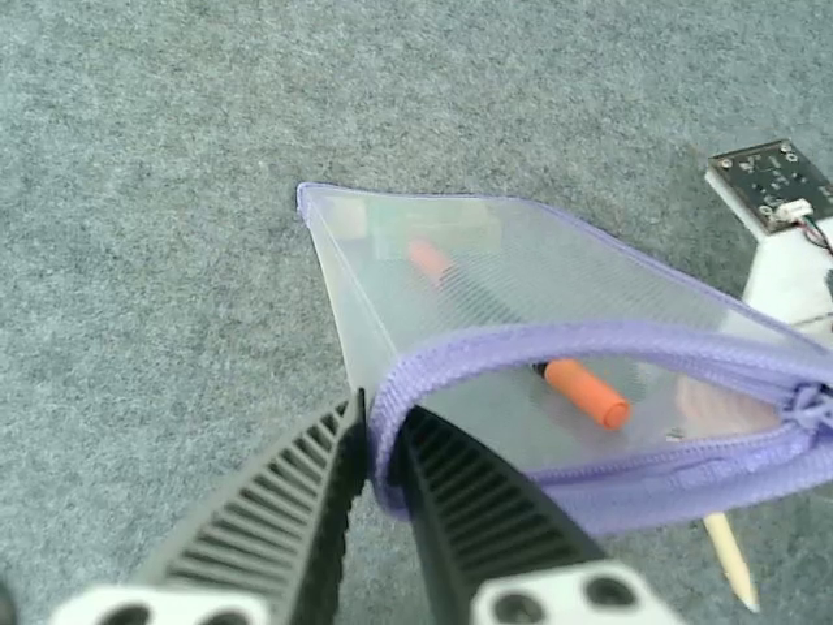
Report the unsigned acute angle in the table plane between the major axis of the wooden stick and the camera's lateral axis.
~68 deg.
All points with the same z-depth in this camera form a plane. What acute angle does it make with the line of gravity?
~76 deg.
